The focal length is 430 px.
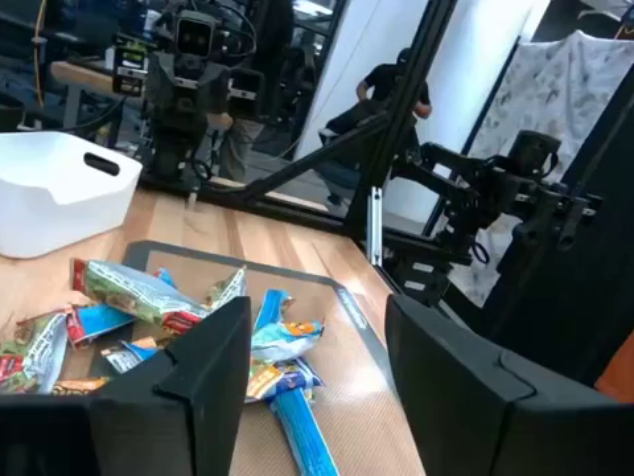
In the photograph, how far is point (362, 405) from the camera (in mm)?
384

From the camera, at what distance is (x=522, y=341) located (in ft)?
8.25

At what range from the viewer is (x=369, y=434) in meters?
0.35

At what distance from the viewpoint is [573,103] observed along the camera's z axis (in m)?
2.58

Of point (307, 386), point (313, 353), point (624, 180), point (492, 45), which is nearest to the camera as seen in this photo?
point (307, 386)

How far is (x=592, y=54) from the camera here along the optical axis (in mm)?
2546

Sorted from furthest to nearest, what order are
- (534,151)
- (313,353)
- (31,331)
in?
(534,151) > (313,353) > (31,331)

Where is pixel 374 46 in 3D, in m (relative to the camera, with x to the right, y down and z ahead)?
(0.468, -1.577, 3.592)

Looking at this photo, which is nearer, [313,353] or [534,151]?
[313,353]

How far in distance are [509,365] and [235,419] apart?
0.175ft

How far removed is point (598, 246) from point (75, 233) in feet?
8.40

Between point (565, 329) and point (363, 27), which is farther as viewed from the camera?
point (363, 27)

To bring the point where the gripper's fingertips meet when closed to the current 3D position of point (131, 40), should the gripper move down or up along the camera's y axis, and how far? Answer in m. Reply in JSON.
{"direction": "up", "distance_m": 0.272}

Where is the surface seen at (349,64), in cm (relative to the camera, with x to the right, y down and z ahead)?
(26.3, -145.0, 361.5)

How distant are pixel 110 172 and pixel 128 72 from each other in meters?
0.13

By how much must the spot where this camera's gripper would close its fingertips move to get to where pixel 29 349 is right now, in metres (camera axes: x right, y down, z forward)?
(-0.185, 0.051, 0.148)

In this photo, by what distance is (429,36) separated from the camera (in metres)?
0.71

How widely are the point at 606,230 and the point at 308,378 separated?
2.48 metres

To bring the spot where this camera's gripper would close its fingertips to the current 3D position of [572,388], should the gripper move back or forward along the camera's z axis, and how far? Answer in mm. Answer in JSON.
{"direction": "back", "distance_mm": 47}

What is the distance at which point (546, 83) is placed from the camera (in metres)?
2.79

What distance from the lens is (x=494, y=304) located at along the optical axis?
2.64 metres

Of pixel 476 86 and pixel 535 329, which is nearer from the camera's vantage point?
pixel 535 329

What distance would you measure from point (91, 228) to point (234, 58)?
0.967 feet

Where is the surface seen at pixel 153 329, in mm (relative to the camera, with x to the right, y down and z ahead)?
(-137, 77, 347)

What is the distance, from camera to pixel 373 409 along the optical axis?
15.10 inches

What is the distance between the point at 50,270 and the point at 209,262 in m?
0.18

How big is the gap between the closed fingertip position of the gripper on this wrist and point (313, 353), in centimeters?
33.5
